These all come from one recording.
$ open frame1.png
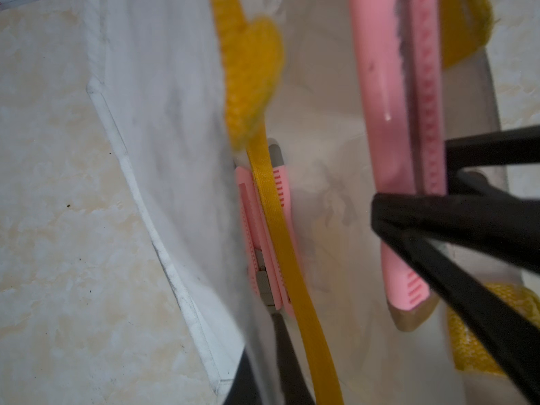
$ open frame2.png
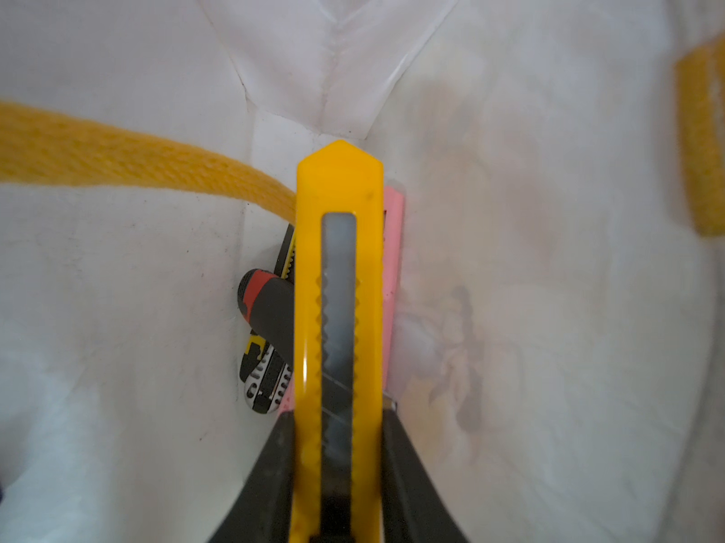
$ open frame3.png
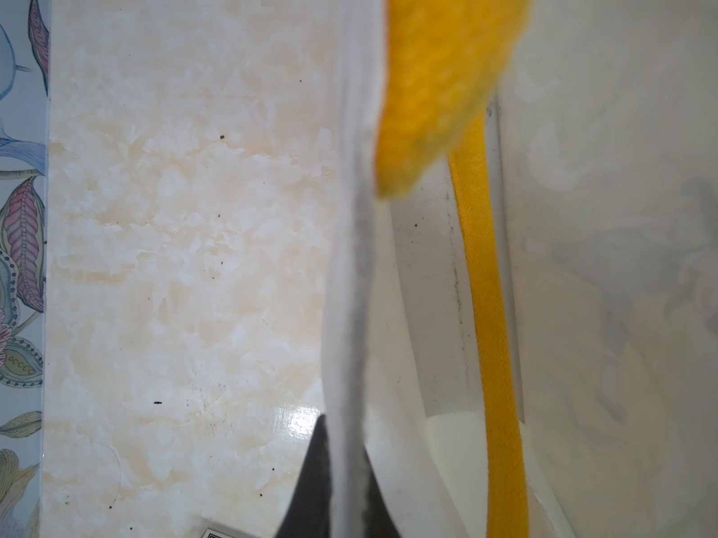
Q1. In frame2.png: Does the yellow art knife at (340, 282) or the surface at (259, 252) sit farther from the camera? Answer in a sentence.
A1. I'd go with the surface at (259, 252).

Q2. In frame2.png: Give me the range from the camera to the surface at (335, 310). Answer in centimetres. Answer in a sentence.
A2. It's about 8.5 cm away.

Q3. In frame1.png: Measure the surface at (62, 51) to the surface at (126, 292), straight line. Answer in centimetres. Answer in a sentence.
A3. The distance is about 28.3 cm.

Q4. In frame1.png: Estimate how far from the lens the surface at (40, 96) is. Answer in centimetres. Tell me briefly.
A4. About 27.7 cm.

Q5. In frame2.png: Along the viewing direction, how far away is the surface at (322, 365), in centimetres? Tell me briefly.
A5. 8.4 cm, roughly.

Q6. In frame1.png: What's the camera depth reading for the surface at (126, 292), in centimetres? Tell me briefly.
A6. Roughly 28.0 cm from the viewpoint.

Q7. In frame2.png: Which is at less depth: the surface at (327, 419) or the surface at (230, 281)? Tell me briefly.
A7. The surface at (327, 419), I think.

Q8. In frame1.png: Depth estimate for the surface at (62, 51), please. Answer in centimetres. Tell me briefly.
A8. Depth: 27.4 cm.

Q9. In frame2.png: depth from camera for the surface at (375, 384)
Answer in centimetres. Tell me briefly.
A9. Somewhere near 8.5 cm.

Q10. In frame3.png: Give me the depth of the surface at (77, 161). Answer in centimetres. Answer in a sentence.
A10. It's about 25.1 cm away.

